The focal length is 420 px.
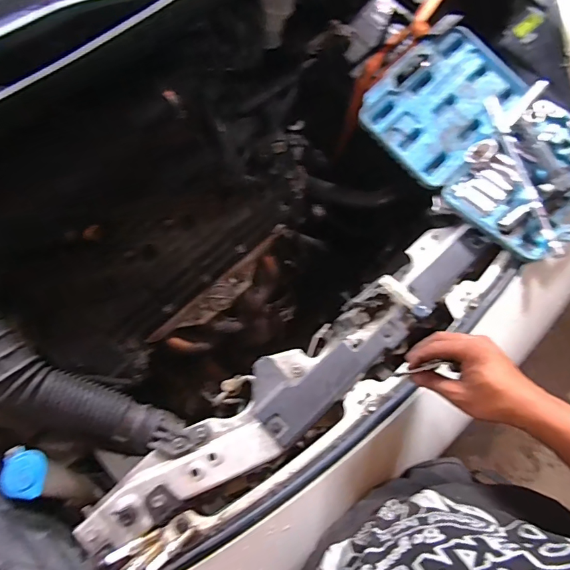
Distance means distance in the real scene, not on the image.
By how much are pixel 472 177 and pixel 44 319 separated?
702 millimetres

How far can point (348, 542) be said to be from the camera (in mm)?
397

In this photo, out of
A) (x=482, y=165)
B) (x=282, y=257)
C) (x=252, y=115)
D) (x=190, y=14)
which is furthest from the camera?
(x=282, y=257)

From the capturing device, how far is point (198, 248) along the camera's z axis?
725 millimetres

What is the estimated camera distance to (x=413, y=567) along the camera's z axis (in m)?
0.302

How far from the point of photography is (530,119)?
26.51 inches

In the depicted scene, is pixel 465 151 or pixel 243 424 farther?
pixel 465 151

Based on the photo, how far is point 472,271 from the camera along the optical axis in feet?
2.158

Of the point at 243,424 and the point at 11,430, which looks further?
the point at 11,430

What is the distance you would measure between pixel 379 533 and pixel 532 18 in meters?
0.865

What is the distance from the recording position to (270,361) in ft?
2.047

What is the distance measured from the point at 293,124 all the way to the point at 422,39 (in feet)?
1.216

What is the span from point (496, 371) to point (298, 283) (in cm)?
64.9

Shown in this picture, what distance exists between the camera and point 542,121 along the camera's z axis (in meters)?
0.665

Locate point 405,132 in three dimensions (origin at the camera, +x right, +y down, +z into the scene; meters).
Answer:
(0.198, -0.248, 0.688)

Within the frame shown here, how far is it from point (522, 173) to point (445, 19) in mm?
293

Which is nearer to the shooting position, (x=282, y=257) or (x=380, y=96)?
(x=380, y=96)

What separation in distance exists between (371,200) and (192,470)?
1.842 feet

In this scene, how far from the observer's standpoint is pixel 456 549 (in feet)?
0.996

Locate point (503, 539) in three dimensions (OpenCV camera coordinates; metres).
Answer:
(0.165, 0.192, 0.309)

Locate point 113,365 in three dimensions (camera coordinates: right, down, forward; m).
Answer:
(-0.267, 0.127, 0.670)

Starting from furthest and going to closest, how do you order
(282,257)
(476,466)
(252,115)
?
(476,466)
(282,257)
(252,115)

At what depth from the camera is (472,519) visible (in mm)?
352
